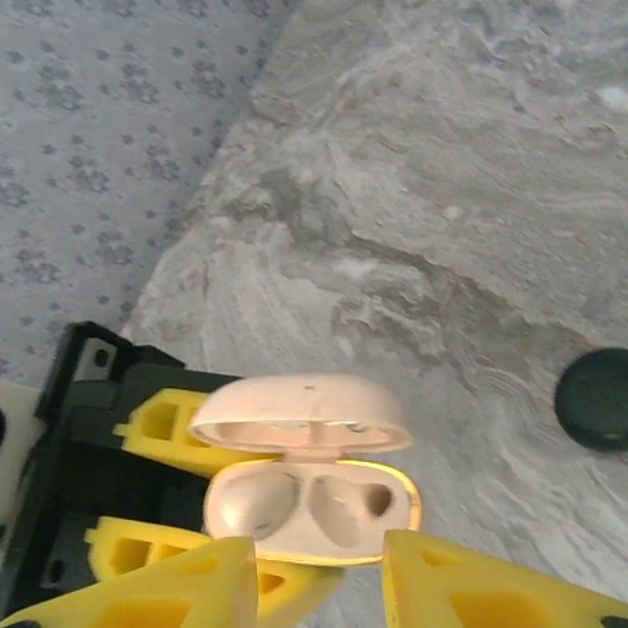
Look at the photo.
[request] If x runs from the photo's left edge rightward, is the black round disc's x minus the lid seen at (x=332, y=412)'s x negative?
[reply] no
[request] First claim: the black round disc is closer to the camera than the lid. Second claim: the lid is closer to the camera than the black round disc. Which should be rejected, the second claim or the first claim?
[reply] the first claim
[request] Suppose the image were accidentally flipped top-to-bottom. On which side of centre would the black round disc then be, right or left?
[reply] right
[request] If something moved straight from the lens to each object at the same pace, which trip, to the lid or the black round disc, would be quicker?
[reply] the lid
